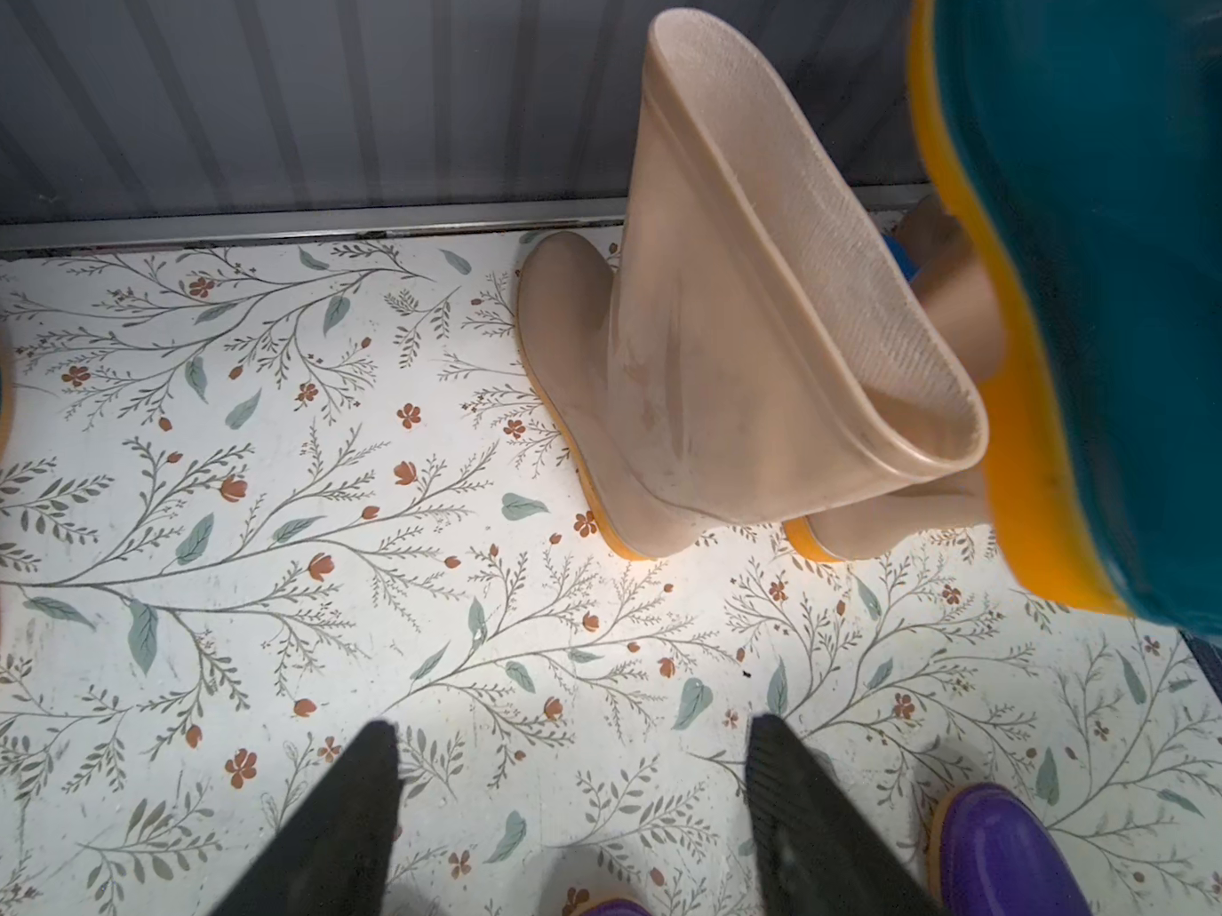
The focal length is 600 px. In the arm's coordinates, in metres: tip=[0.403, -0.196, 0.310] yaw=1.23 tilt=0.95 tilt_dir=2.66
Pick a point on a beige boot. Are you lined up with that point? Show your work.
Beige boot: pixel (751, 290)
Going straight down, the gripper lands at: (476, 730)
Error right in the image ≈ 0.065 m
Error up in the image ≈ 0.116 m
Image right, in the arm's axes = (cos(yaw), sin(yaw)) = (cos(1.23), sin(1.23)) = (0.334, 0.942)
Image up, in the arm's axes = (-sin(yaw), cos(yaw)) = (-0.942, 0.334)
Move = error right × image right + error up × image up = 0.065 × (0.334, 0.942) + 0.116 × (-0.942, 0.334) = (-0.088, 0.100) m
Target = tip + move = (0.403, -0.196) + (-0.088, 0.100) = (0.315, -0.096) m
Distance to move = √((-0.088)² + 0.100²) = 0.133 m
Lined up (within 0.02 m)? 0.133 ≥ 0.02, so no
